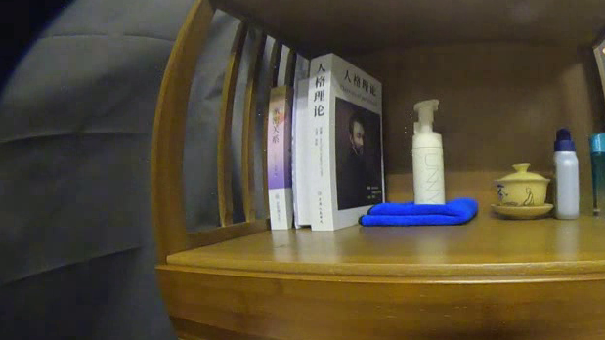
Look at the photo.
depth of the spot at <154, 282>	0.645 m
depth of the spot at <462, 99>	0.491 m
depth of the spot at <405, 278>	0.160 m
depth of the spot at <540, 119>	0.417 m
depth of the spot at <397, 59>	0.563 m
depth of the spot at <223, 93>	0.426 m
